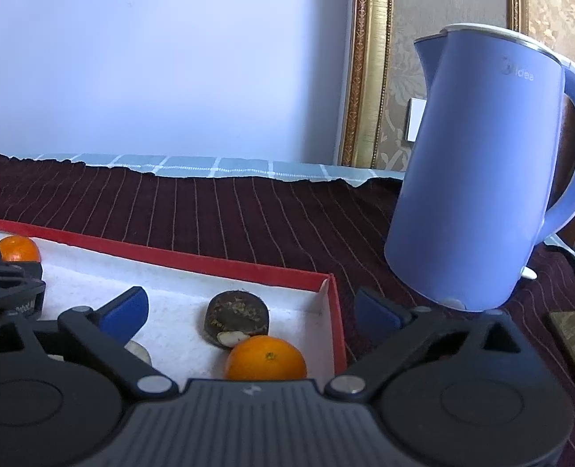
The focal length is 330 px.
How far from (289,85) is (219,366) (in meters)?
0.658

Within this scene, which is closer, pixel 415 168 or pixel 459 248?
pixel 459 248

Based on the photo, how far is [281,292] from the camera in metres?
0.222

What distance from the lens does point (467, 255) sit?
238mm

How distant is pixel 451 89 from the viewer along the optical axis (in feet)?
0.717

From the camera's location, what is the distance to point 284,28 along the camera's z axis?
628 mm

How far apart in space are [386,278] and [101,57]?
83.1 centimetres

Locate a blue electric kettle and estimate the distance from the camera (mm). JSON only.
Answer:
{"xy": [484, 177], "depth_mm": 216}

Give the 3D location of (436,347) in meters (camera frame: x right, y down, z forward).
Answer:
(0.041, 0.031, 0.079)

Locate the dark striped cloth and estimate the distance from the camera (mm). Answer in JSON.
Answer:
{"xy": [219, 212], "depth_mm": 361}

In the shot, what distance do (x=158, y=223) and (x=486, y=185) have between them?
1.010ft

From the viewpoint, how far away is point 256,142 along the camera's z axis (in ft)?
2.496

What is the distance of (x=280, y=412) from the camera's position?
5.2cm

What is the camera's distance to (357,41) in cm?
54.0

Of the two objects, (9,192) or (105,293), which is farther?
(9,192)

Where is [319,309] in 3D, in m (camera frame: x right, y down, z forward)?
(0.022, 0.052, 0.221)

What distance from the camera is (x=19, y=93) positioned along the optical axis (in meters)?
0.687

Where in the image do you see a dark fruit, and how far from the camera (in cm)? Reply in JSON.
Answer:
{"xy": [237, 317], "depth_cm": 18.9}

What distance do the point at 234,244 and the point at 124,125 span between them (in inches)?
25.27
